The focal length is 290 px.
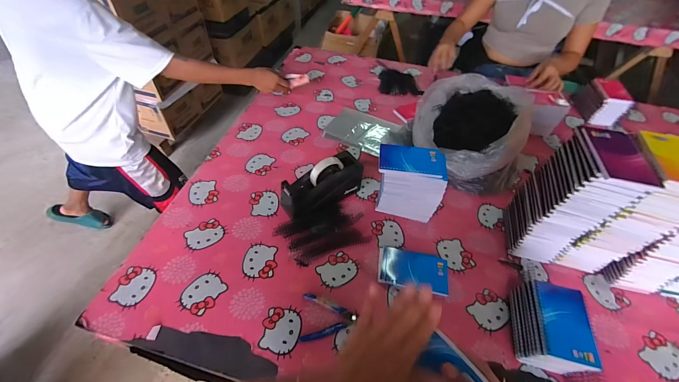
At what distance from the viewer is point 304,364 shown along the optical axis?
0.523 m

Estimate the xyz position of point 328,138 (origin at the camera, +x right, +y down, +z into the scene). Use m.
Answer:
(-0.034, -0.168, 0.933)

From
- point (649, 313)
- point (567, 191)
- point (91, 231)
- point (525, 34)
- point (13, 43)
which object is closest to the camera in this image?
point (567, 191)

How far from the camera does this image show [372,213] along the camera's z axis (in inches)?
29.36

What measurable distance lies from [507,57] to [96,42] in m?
1.398

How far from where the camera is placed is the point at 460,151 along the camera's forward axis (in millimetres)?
726

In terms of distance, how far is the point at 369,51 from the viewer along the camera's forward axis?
94.60 inches

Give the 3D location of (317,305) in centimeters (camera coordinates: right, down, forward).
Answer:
(-4.4, 22.4, 57.7)

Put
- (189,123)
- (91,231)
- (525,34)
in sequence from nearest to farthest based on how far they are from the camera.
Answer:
(525,34) → (91,231) → (189,123)

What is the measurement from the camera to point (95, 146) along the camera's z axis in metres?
1.063

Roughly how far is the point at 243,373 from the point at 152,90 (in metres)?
1.859

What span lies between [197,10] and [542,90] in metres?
2.133

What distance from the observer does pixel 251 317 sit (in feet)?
1.872

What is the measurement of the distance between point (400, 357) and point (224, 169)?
669 mm

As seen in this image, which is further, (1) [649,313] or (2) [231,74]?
(2) [231,74]

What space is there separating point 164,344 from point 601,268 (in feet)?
2.989

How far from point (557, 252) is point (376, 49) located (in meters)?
2.201

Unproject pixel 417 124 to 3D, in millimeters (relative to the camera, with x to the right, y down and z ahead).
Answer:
(220, -187, 830)

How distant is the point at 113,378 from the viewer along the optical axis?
4.089 ft

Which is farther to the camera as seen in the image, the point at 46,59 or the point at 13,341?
the point at 13,341

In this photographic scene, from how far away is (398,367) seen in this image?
0.337 metres

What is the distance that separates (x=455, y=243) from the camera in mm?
700

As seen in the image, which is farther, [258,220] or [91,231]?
[91,231]
